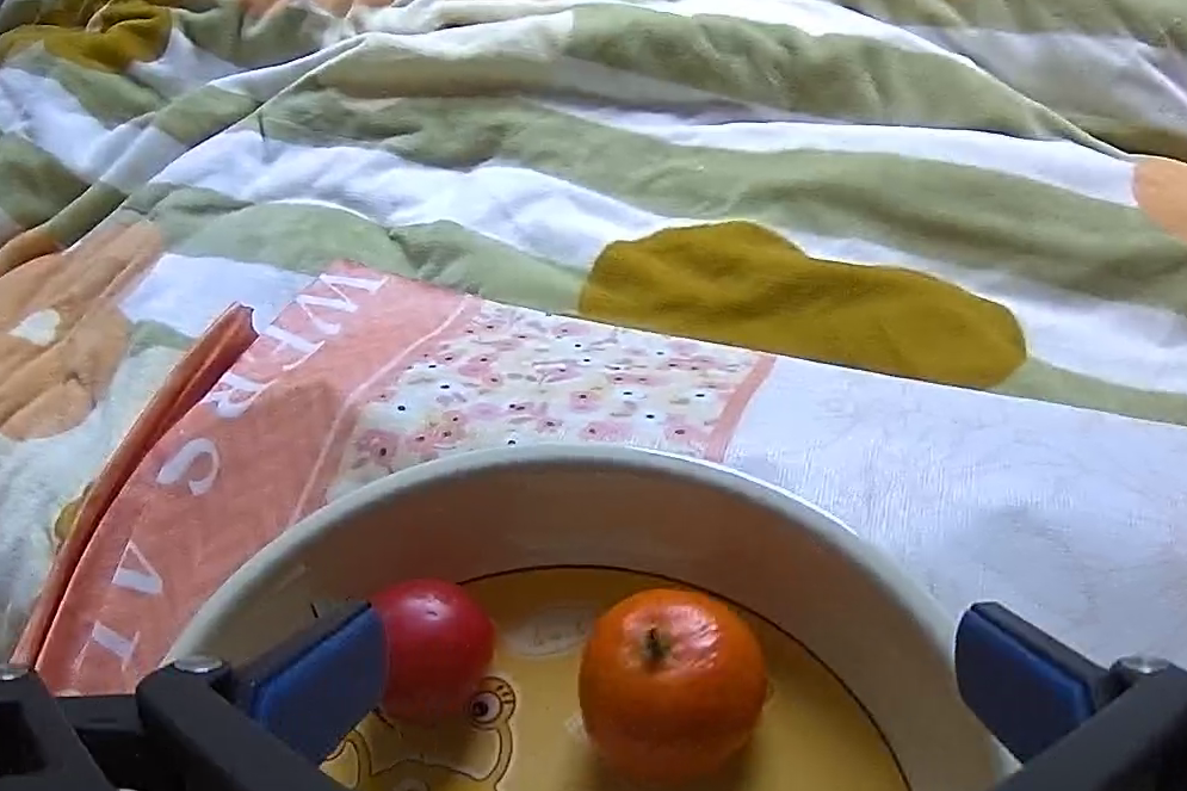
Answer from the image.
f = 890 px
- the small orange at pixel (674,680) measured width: 4 centimetres.
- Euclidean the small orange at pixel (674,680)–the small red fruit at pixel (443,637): 5 centimetres.
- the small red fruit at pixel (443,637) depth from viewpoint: 18 centimetres.
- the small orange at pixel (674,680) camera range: 16 centimetres.
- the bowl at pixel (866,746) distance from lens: 17 centimetres.
